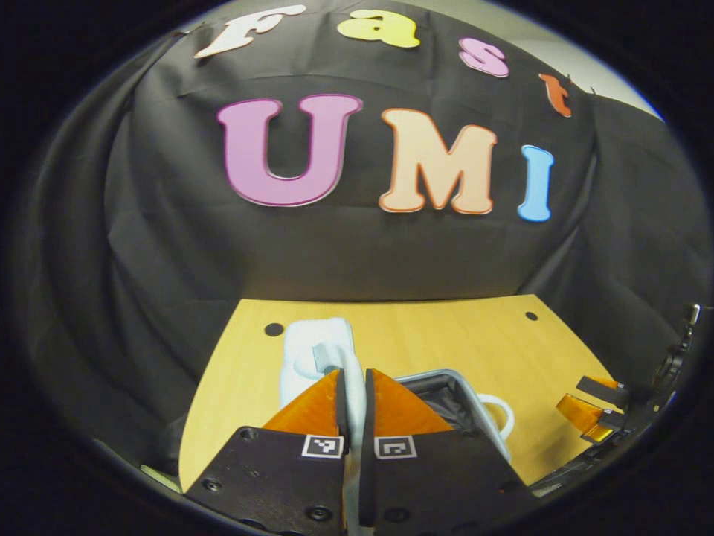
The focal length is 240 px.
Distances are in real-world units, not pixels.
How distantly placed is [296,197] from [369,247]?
0.764ft

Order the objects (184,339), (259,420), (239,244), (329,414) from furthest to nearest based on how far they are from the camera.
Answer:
(184,339) → (239,244) → (259,420) → (329,414)

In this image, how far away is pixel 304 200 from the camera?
506 millimetres

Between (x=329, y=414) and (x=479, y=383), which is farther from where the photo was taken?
(x=479, y=383)

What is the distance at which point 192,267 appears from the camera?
56.6cm

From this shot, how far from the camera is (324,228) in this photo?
22.13 inches

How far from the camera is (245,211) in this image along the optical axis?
507 mm

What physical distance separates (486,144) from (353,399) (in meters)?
0.677

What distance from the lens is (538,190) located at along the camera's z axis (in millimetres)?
570

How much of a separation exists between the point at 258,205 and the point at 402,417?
54.4 cm

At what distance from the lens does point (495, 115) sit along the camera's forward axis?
0.443 metres

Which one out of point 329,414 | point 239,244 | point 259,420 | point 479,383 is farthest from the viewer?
point 239,244

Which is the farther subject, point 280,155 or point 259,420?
point 280,155

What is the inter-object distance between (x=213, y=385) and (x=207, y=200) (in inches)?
18.88

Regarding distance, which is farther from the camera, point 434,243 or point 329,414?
point 434,243

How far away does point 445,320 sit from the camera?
651 mm

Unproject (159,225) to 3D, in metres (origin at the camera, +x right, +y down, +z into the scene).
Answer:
(-0.533, -0.132, 0.469)

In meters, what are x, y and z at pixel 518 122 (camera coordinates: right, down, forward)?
(0.479, -0.501, 0.457)

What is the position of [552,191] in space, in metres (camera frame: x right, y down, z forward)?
(0.676, -0.306, 0.575)

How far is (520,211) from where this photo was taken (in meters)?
0.603

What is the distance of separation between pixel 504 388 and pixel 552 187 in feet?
2.412

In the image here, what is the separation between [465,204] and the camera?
22.58 inches

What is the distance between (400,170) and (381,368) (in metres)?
0.514
